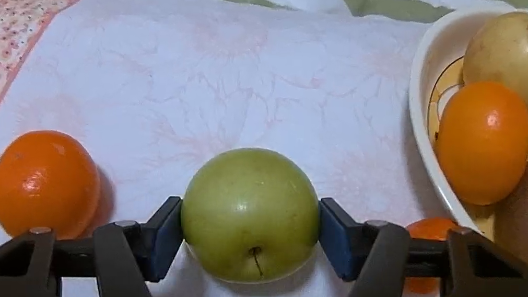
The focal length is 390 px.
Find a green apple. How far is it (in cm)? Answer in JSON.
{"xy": [249, 207], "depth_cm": 12.1}
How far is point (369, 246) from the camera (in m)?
0.10
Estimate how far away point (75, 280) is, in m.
0.17
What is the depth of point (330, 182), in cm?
19.6
